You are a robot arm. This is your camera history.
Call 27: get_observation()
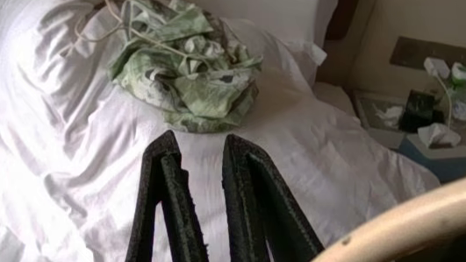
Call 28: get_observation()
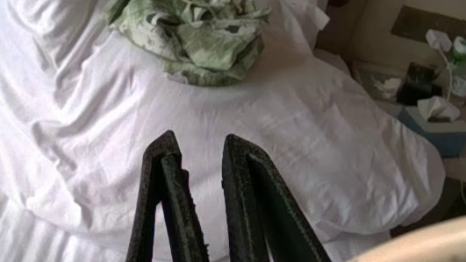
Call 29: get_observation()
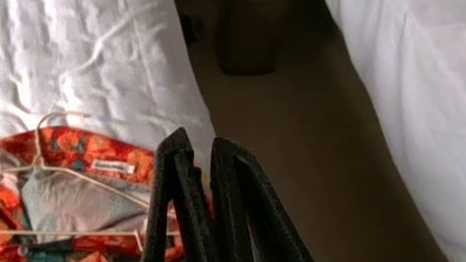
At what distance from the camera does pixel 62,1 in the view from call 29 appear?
I'd say 979 millimeters.

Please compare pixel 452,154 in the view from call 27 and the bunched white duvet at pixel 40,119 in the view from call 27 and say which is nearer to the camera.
The bunched white duvet at pixel 40,119 in the view from call 27 is the nearer one.

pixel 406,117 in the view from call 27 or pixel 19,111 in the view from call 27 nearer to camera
Pixel 19,111 in the view from call 27 is the nearer one.

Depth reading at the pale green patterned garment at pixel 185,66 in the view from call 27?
957 millimeters from the camera.

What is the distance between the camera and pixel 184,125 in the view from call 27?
That's 948 millimeters.

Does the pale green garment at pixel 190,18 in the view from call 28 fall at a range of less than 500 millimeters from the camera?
no

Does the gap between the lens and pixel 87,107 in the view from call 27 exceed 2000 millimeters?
no

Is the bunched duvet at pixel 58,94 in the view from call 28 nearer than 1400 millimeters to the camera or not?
yes

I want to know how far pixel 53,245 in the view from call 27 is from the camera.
It's roughly 953 millimeters from the lens.

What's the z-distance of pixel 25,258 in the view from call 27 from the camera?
It's 979 millimeters away.

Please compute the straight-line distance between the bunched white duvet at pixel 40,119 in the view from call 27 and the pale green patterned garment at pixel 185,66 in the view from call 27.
Looks like 268 millimeters.

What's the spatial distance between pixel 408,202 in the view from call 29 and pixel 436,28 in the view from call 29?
roughly 598 millimeters

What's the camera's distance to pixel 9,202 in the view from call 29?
That's 682 millimeters.

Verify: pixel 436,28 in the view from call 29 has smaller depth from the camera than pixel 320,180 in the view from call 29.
yes

